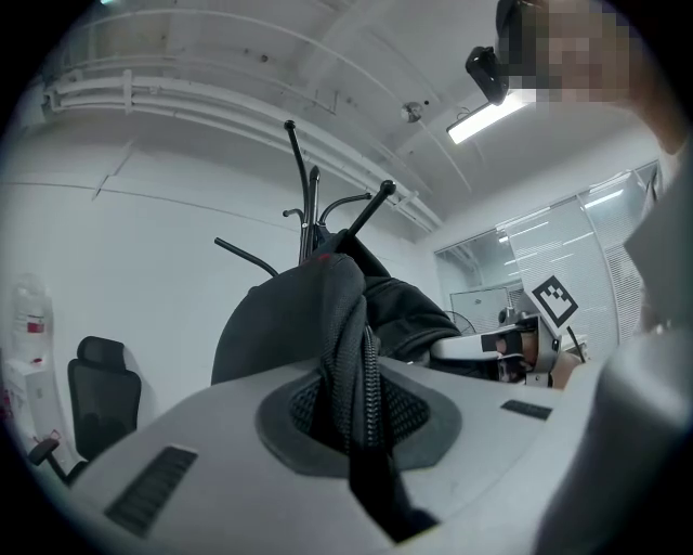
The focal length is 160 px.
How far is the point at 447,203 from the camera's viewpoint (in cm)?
224.4

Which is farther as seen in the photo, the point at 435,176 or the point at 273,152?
the point at 435,176

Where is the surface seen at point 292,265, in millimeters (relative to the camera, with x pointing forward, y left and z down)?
(1281, 448, -86)

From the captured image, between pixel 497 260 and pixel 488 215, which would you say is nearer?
pixel 488 215

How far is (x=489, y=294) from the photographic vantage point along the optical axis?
2.080m

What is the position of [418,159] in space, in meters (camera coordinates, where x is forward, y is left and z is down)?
(2.093, -1.079, -1.782)

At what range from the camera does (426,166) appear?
218.6 centimetres

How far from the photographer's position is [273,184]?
134.2 centimetres

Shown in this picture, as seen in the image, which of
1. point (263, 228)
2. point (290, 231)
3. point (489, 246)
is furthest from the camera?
point (489, 246)

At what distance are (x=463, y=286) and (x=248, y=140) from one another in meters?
3.579

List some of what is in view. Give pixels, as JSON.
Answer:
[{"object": "backpack", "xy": [287, 315]}, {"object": "coat rack", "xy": [308, 206]}]

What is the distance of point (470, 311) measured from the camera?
2254 millimetres

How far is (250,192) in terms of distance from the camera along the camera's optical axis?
46.97 inches

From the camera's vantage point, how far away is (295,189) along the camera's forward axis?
1.481m

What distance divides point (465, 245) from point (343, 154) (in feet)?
7.272

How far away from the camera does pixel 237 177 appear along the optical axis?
1.140m

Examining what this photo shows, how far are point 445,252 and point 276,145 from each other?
2665mm

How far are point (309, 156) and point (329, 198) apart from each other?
54.6 centimetres
